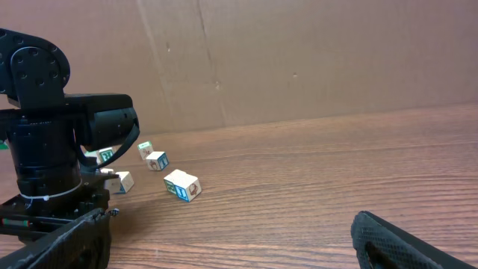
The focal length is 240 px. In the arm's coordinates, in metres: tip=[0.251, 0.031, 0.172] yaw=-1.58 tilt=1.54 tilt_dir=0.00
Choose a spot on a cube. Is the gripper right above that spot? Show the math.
Cube: pixel (157, 159)
Going straight down, the gripper lands: below the image
Gap right in the image ≈ -0.201 m
Gap up in the image ≈ 0.357 m
Image right, in the arm's axes = (cos(yaw), sin(yaw)) = (cos(-1.58), sin(-1.58)) = (-0.009, -1.000)
Image up, in the arm's axes = (-sin(yaw), cos(yaw)) = (1.000, -0.009)
Move = gap right × image right + gap up × image up = -0.201 × (-0.009, -1.000) + 0.357 × (1.000, -0.009) = (0.359, 0.198) m
Goal = tip + move = (0.251, 0.031) + (0.359, 0.198) = (0.610, 0.229) m
Length of the move = √(0.359² + 0.198²) = 0.410 m
Lined up (within 0.02 m)? 0.410 ≥ 0.02, so no
